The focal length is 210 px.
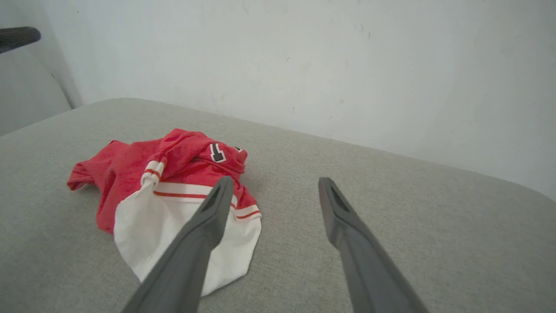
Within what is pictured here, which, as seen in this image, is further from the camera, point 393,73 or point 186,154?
point 393,73

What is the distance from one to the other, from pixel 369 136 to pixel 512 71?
11.92 inches

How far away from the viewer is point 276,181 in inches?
12.08

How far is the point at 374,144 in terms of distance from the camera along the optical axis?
0.583 meters

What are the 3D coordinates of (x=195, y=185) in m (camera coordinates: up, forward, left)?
(-0.013, 0.221, 0.086)

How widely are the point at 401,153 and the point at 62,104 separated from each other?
4.704 feet

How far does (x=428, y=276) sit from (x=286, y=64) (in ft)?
1.756

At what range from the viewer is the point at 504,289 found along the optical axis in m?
0.201

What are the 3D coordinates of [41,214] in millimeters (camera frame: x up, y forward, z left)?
(-49, 244, 288)

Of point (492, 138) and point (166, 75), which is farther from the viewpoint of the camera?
point (166, 75)

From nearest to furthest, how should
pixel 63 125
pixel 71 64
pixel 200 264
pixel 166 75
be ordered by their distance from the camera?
pixel 200 264
pixel 63 125
pixel 166 75
pixel 71 64

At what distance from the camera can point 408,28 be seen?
0.431m

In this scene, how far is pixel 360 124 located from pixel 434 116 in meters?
0.166

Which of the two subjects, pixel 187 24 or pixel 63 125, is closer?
pixel 63 125

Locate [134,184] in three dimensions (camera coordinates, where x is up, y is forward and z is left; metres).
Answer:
(-0.011, 0.221, 0.151)

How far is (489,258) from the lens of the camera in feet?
0.753

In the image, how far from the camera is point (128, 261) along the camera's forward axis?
0.585 feet

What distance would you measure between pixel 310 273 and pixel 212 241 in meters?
0.149

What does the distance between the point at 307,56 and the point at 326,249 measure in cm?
47.9

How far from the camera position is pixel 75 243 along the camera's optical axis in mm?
220

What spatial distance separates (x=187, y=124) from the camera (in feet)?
1.462

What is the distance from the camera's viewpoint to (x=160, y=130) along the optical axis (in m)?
0.413

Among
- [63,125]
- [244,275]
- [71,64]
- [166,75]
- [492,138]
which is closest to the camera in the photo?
[244,275]
